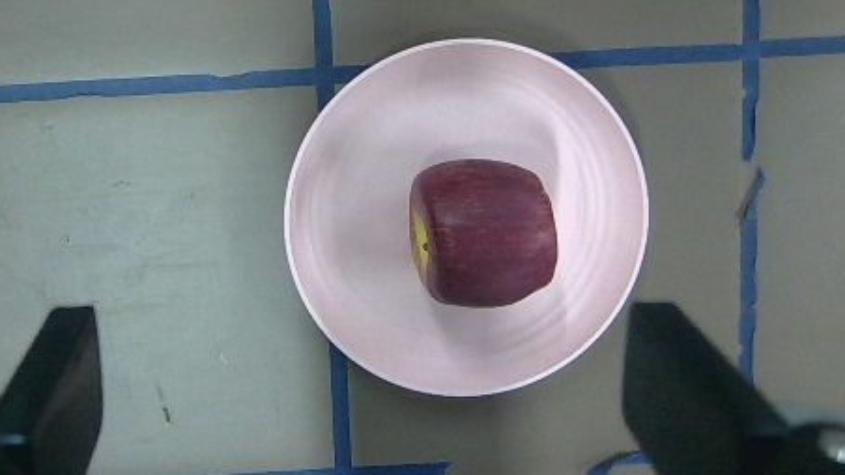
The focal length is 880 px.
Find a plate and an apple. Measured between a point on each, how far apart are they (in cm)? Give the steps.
Plate: at (445, 100), depth ~ 48.5 cm
Apple: at (483, 229), depth ~ 41.7 cm
Gap in the image plane ~ 6.3 cm
Depth gap = 48.5 - 41.7 = 6.8 cm
Distance = sqrt(gap in the image plane**2 + depth gap**2) = sqrt(6.3**2 + 6.8**2) = 9.3 cm
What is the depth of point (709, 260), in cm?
50.3
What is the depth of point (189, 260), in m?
0.498
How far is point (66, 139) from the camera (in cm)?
48.8
